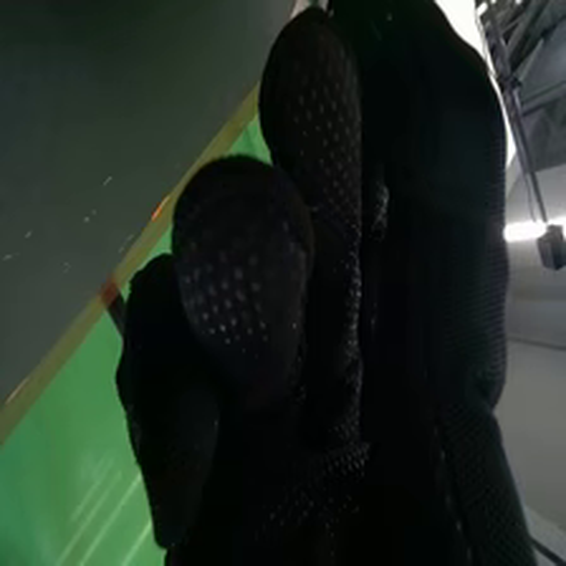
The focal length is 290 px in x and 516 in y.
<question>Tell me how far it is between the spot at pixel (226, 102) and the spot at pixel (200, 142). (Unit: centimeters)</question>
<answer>Straight line: 3.5 centimeters.</answer>
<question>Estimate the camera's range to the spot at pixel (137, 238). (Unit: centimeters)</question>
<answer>I'd estimate 29.9 centimeters.</answer>
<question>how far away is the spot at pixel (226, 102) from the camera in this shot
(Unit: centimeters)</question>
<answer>Depth: 27.9 centimeters.</answer>
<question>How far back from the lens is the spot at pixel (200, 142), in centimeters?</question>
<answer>The spot at pixel (200, 142) sits about 28.8 centimeters away.</answer>
